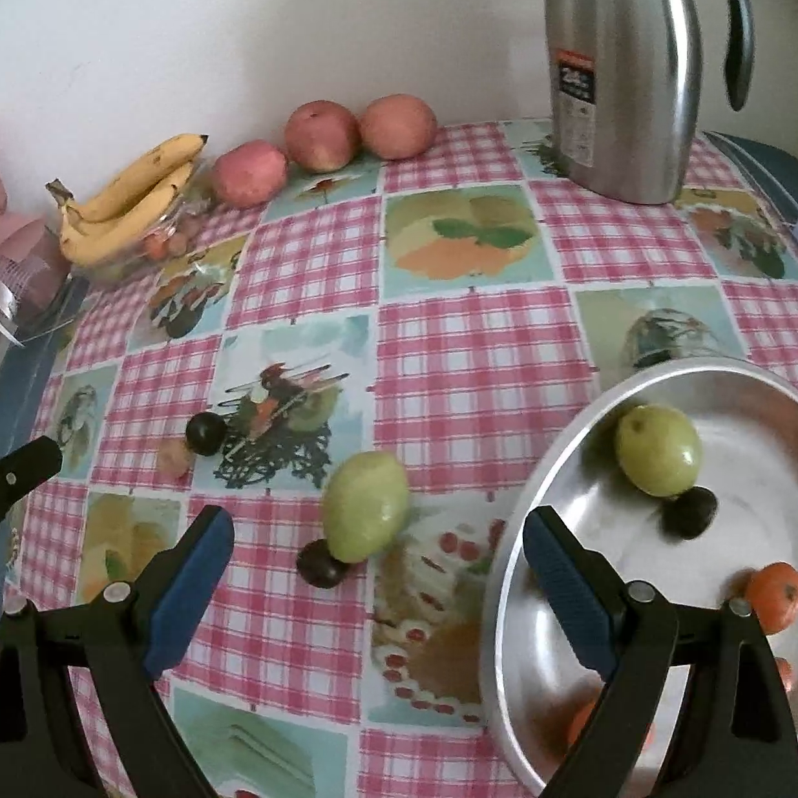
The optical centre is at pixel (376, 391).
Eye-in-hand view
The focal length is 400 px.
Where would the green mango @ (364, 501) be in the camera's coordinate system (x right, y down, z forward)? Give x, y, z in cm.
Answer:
-0.5, 4.3, 16.9
